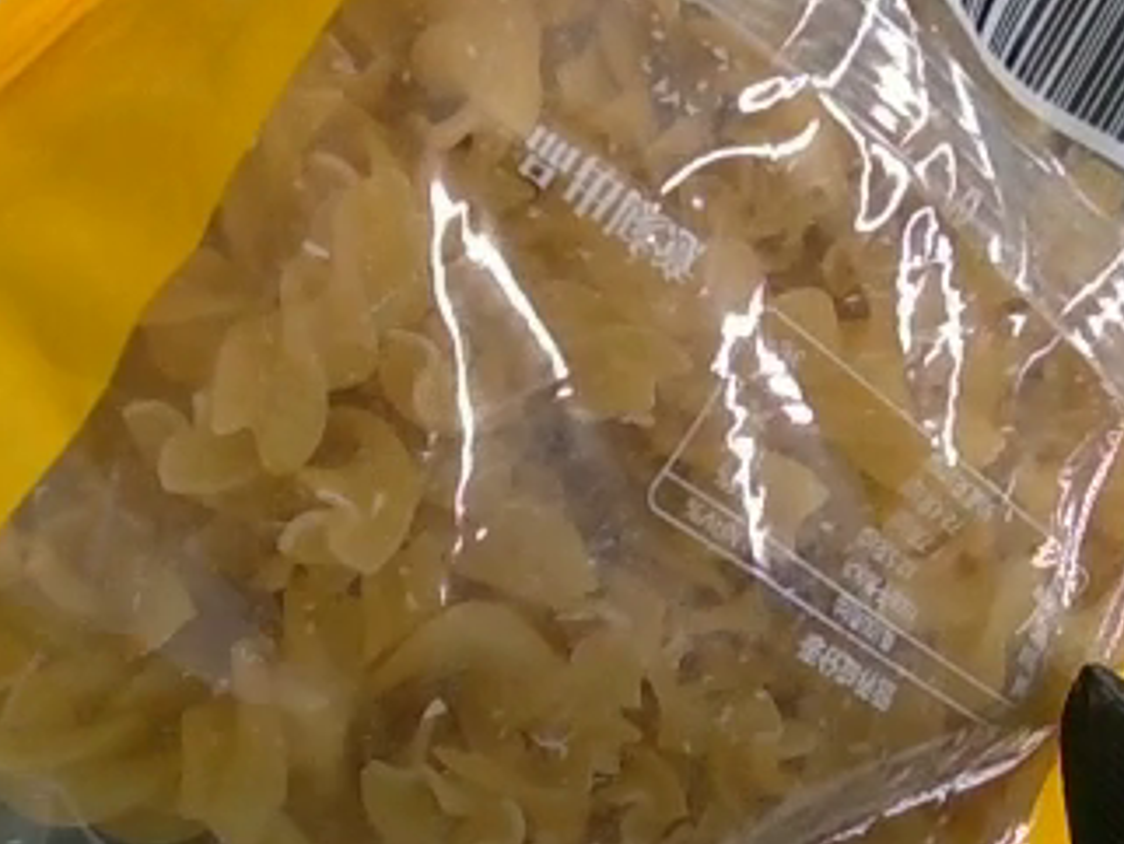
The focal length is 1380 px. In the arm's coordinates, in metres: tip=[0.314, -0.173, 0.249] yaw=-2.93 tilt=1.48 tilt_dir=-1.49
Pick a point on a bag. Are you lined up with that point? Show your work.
Bag: pixel (484, 418)
Going straight down, the gripper lands at: (651, 688)
Gap right in the image ≈ -0.055 m
Gap up in the image ≈ -0.007 m (as if seen from straight overhead; perspective puts the point's pixel above the landing spot)
Image right, in the arm's axes = (cos(yaw), sin(yaw)) = (cos(-2.93), sin(-2.93)) = (-0.978, -0.210)
Image up, in the arm's axes = (-sin(yaw), cos(yaw)) = (0.210, -0.978)
Move = gap right × image right + gap up × image up = -0.055 × (-0.978, -0.210) + (-0.007) × (0.210, -0.978) = (0.052, 0.018) m
Target = tip + move = (0.314, -0.173) + (0.052, 0.018) = (0.366, -0.155) m
Length of the move = √(0.052² + 0.018²) = 0.055 m
Lined up (within 0.02 m)? 0.055 ≥ 0.02, so no
